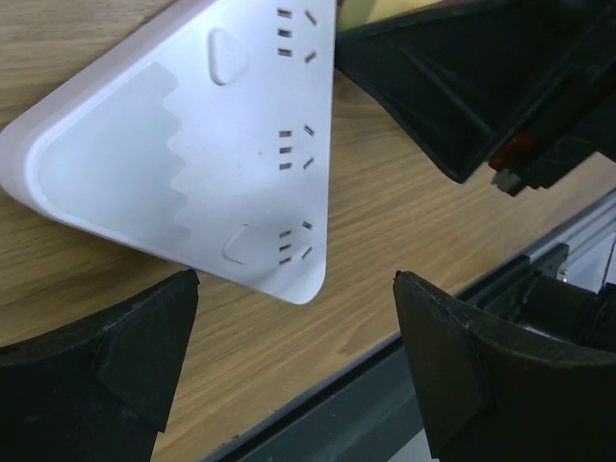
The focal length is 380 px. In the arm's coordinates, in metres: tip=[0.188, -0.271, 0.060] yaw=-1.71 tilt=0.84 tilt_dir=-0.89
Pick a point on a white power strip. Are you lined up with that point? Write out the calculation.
White power strip: at (183, 149)
Going straight down, the gripper lands at: (280, 268)
Error right in the picture ≈ -0.038 m
Error up in the picture ≈ 0.051 m
Picture right, in the arm's axes = (cos(yaw), sin(yaw)) = (cos(-1.71), sin(-1.71)) = (-0.139, -0.990)
Picture up, in the arm's axes = (-sin(yaw), cos(yaw)) = (0.990, -0.139)
Move = error right × picture right + error up × picture up = -0.038 × (-0.139, -0.990) + 0.051 × (0.990, -0.139) = (0.056, 0.031) m
Target = tip + move = (0.188, -0.271) + (0.056, 0.031) = (0.244, -0.240) m
Length of the move = √(0.056² + 0.031²) = 0.064 m
Lined up (within 0.02 m)? 0.064 ≥ 0.02, so no
